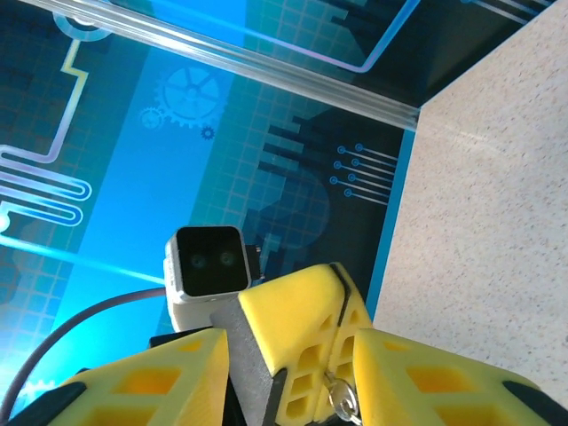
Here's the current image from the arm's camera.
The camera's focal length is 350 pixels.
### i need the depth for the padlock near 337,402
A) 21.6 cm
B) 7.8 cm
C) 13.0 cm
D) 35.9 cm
C

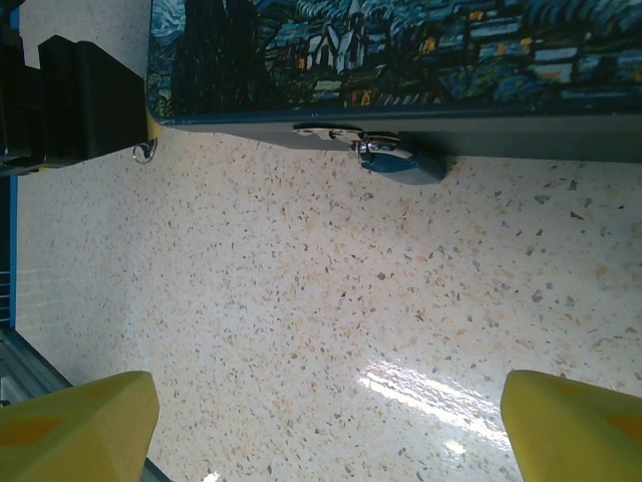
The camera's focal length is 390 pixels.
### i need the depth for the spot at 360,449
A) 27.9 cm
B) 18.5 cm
B

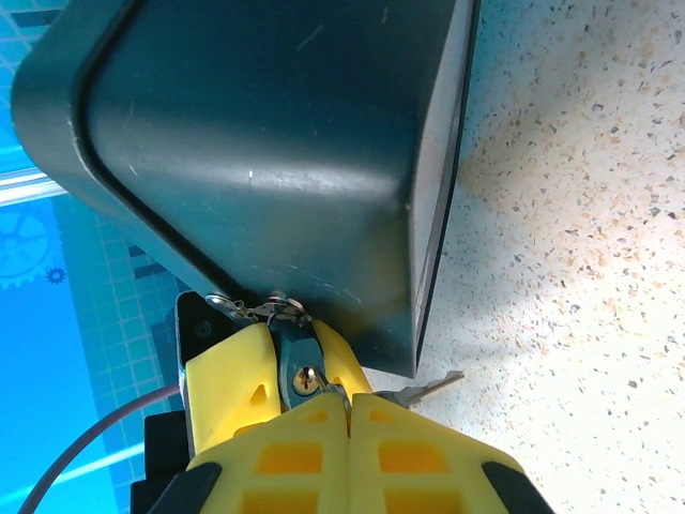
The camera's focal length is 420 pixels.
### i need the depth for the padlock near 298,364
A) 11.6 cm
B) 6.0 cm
A

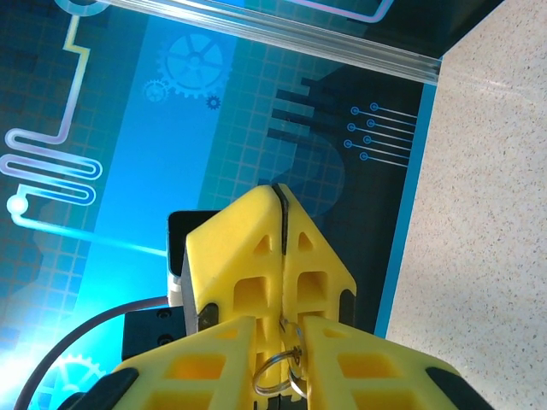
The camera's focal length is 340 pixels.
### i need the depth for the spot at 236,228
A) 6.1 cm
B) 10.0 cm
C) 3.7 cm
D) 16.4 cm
B

